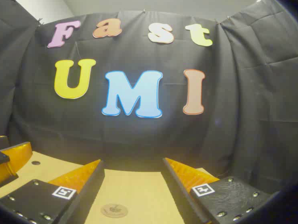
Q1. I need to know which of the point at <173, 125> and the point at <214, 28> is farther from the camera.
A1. The point at <214, 28>.

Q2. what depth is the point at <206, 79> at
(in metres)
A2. 0.790 meters.

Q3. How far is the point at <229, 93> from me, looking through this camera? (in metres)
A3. 0.772 meters.

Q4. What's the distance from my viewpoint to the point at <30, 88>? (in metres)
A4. 0.644 meters.

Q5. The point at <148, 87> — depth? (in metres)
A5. 0.746 meters.

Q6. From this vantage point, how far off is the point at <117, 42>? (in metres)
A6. 0.770 meters.

